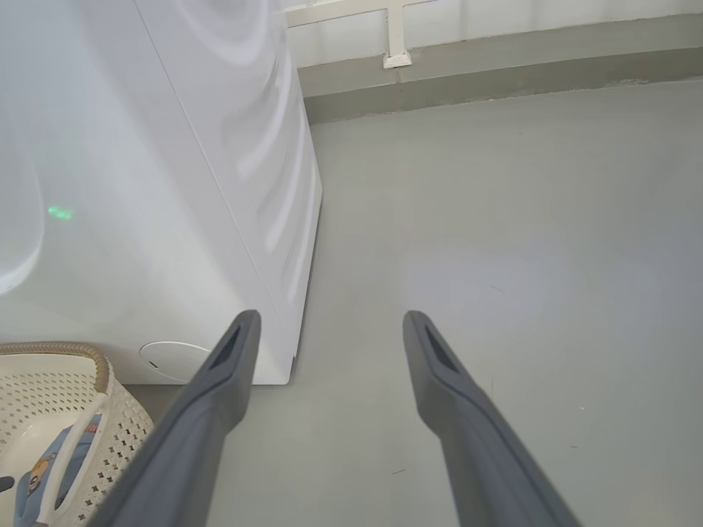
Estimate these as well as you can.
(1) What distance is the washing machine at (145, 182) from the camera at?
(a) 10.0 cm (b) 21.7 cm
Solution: b
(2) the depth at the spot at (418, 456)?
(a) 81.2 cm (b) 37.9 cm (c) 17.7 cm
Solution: b
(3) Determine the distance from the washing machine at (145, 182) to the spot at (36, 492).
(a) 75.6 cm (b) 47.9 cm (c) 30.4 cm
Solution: c
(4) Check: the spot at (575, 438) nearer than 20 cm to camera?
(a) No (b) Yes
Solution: a
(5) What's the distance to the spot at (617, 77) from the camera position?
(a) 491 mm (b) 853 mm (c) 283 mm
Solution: b
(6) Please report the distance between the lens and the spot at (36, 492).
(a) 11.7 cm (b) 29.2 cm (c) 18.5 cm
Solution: b
